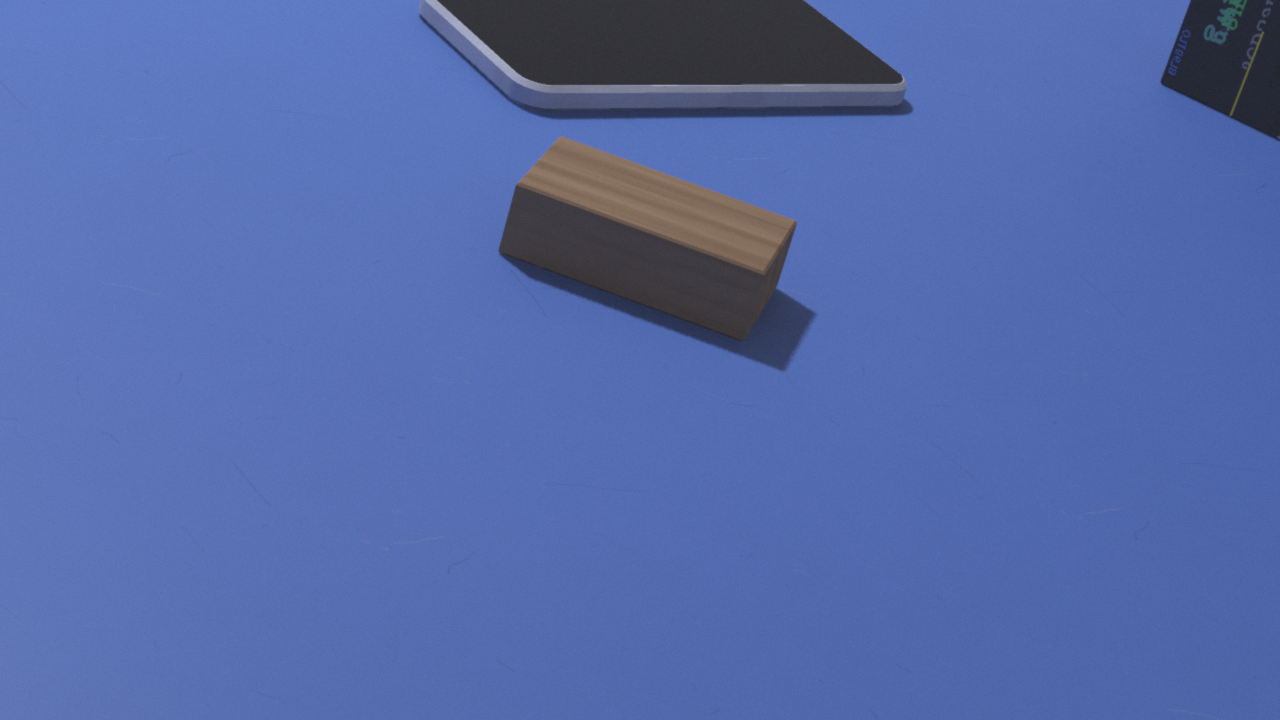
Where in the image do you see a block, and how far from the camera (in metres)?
(647,237), 0.726 metres

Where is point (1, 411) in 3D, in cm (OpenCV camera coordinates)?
(-13.6, 1.1, 60.9)

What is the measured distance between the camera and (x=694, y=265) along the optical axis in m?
0.726

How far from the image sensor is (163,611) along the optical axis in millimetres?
560

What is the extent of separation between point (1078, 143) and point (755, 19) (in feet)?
0.365

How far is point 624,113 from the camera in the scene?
84.3 centimetres

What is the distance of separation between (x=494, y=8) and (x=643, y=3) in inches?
2.32

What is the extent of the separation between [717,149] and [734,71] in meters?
0.045

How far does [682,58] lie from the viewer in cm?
87.2

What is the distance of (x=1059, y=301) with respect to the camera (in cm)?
80.6

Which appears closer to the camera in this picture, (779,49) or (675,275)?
(675,275)

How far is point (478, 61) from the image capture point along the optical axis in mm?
840

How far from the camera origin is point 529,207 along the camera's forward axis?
73.1 centimetres

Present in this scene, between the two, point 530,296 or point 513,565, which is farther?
point 530,296

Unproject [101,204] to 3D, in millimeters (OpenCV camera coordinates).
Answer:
(-132, -38, 705)

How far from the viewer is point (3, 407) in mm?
611

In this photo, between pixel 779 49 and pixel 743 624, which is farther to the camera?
pixel 779 49

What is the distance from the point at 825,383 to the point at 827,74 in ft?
0.638
